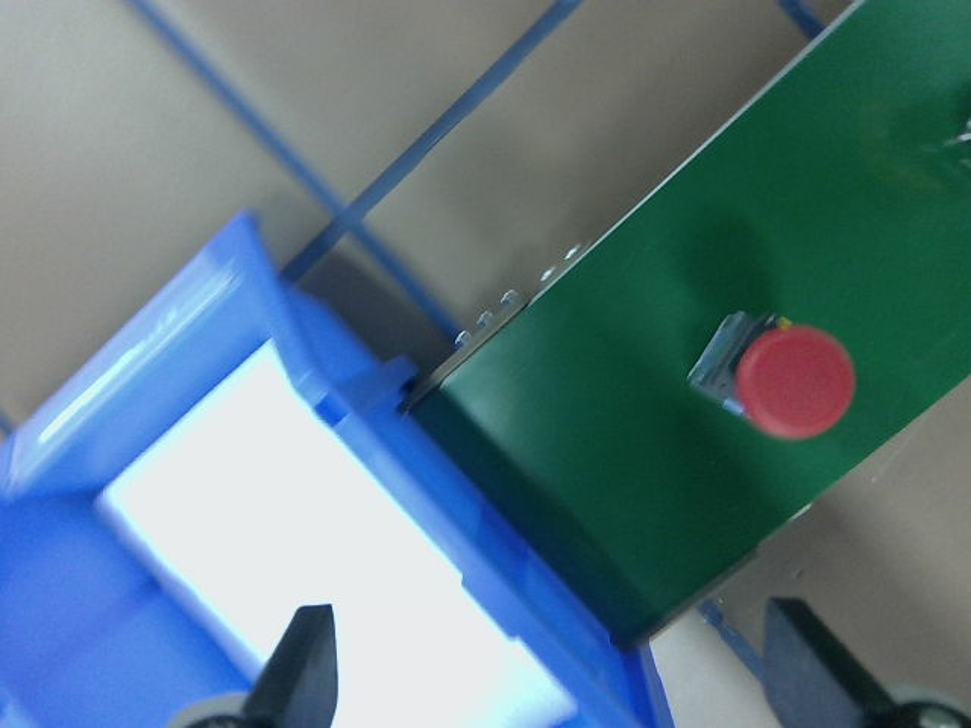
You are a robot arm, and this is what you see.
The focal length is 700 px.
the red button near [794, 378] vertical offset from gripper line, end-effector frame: Up 0.04 metres.
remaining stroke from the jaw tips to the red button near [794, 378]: 0.08 metres.
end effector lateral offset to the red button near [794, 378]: Right 0.09 metres.
